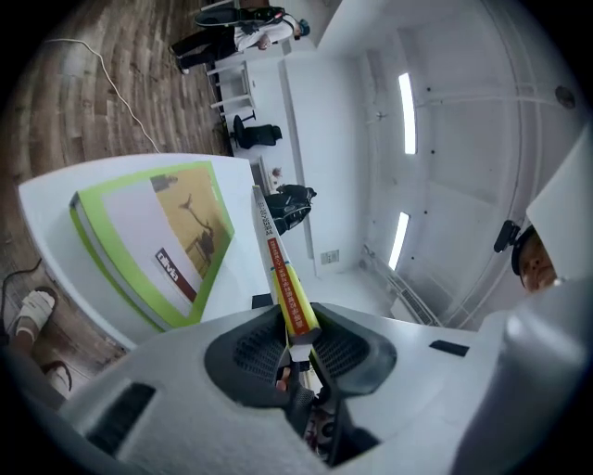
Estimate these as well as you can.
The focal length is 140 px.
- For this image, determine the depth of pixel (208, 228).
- Roughly 0.7 ft.
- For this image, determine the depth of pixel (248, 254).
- Roughly 1.6 ft.
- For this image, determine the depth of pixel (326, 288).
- Roughly 12.6 ft.
